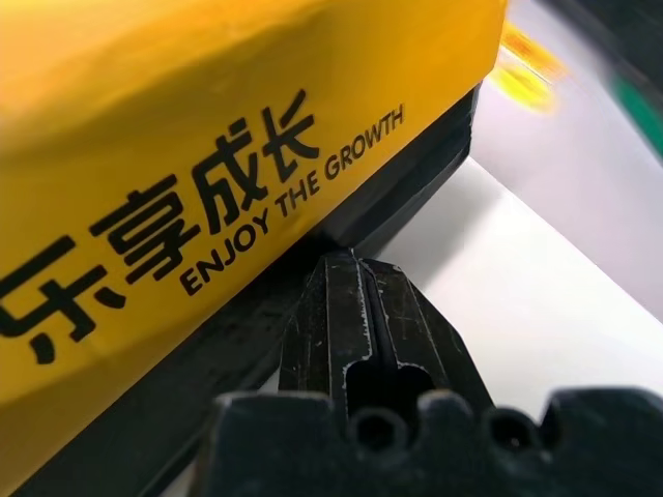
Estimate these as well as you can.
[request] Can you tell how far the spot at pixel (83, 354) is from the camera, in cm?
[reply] 6.7 centimetres
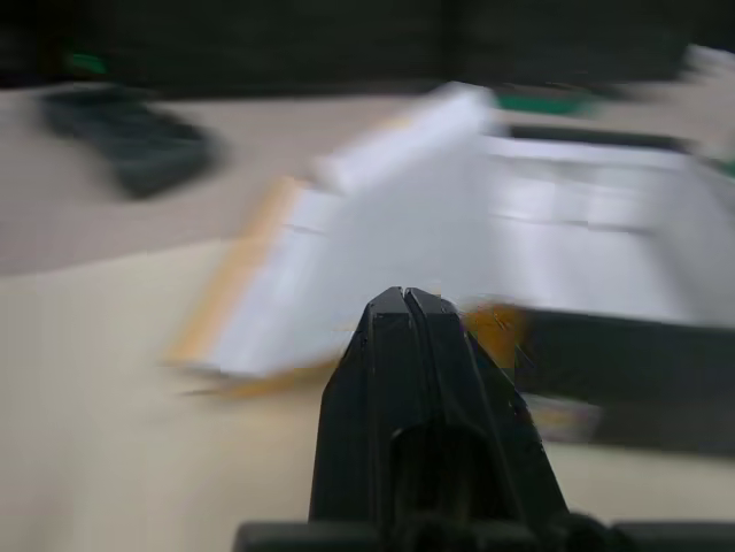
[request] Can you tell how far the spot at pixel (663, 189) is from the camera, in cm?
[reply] 28.0 centimetres
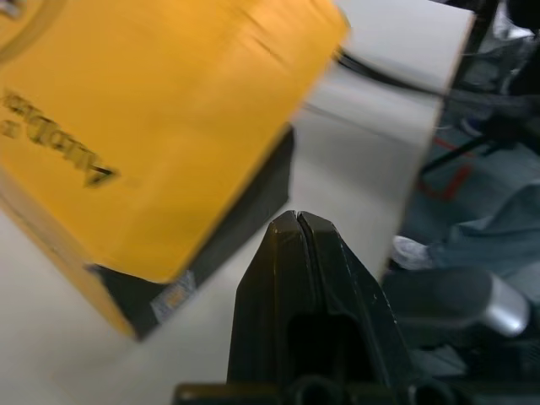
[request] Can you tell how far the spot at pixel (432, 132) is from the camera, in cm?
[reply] 31.3 centimetres
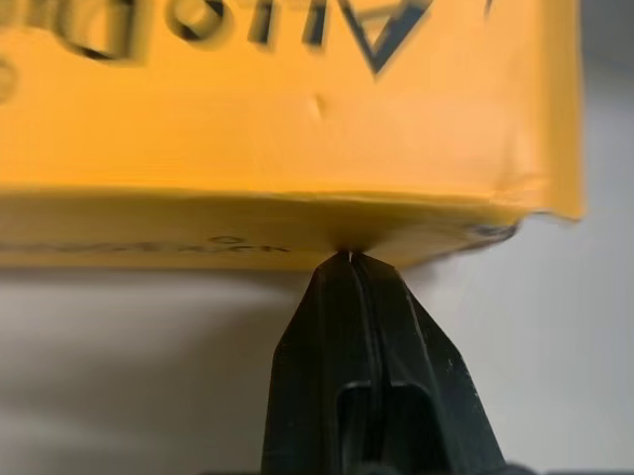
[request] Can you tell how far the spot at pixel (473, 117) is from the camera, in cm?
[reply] 6.3 centimetres
